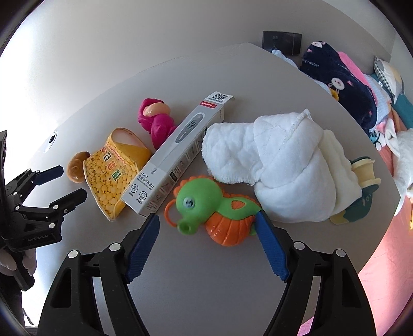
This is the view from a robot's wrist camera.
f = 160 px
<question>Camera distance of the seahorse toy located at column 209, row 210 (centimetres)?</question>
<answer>11.7 centimetres</answer>
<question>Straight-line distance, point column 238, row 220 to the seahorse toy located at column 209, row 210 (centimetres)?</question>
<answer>2.3 centimetres</answer>
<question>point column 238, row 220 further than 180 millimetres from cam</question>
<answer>No</answer>
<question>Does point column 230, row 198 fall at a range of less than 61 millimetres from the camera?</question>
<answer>No</answer>
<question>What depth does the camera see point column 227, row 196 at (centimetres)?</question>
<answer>12.5 centimetres</answer>
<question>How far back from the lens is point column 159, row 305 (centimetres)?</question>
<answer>10.7 centimetres</answer>
